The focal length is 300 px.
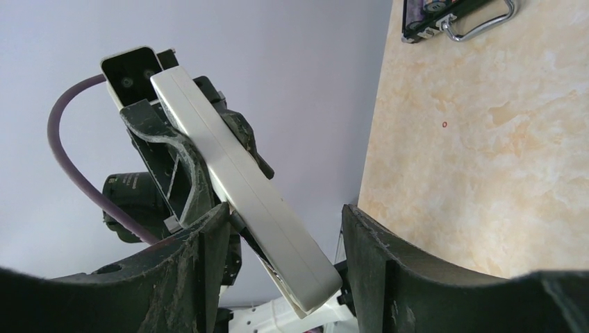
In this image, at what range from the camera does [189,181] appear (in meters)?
0.17

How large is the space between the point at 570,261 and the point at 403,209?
0.906 feet

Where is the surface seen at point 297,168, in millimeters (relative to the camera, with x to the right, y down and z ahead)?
(7, 1, 737)

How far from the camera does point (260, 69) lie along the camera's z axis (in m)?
0.66

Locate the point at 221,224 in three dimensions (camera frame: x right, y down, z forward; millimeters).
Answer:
(-30, 23, 123)

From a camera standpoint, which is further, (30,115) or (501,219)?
(30,115)

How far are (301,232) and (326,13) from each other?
66.9cm

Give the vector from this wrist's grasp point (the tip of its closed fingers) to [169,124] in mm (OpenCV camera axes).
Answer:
(-79, -50, 51)

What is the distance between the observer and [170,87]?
16.2cm

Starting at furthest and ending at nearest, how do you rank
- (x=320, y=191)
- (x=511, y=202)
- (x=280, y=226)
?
(x=320, y=191)
(x=511, y=202)
(x=280, y=226)

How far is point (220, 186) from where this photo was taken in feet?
0.44

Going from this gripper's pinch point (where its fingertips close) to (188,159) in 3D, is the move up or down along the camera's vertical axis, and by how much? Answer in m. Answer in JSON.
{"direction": "up", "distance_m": 0.024}

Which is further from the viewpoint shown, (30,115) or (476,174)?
(30,115)

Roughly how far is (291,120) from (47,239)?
0.58 metres

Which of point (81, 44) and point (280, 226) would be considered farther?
point (81, 44)

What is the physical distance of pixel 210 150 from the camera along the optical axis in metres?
0.14

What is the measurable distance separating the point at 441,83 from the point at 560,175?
23.7 cm

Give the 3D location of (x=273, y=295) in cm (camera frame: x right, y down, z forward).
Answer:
(-5.7, 33.9, 80.0)

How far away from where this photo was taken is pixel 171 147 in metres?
0.17

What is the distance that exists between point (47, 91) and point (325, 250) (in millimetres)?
710

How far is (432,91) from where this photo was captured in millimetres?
519

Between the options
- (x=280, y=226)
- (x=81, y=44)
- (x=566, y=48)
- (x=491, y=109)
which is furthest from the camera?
(x=81, y=44)

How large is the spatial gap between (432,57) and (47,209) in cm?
80.7

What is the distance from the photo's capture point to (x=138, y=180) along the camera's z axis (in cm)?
28.1

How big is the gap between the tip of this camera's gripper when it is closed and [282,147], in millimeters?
571

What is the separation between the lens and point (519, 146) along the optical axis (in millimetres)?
366

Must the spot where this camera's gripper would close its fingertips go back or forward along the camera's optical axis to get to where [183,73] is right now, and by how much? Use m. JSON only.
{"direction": "forward", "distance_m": 0.019}
